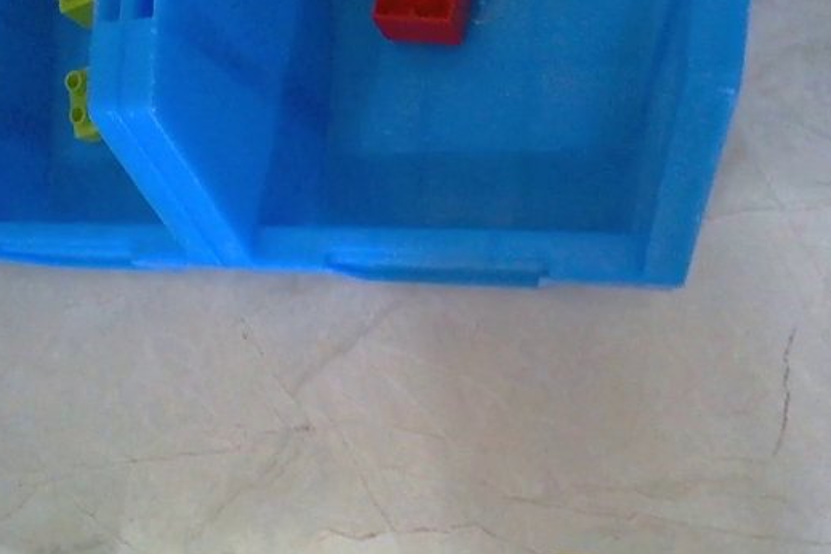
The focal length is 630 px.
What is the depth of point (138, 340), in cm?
30.7
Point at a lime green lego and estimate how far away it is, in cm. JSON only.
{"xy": [76, 8], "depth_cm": 28.9}
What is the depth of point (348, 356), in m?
0.27
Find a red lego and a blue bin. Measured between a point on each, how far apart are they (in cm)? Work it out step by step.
Red lego: pixel (420, 7), depth: about 23.8 cm
Blue bin: pixel (541, 151), depth: about 24.5 cm
Gap across the image: about 7.1 cm
Depth gap = 24.5 - 23.8 = 0.7 cm
Total distance = sqrt(gap across the image^2 + depth gap^2) = sqrt(7.1^2 + 0.7^2) = 7.1 cm
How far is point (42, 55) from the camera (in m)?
0.31
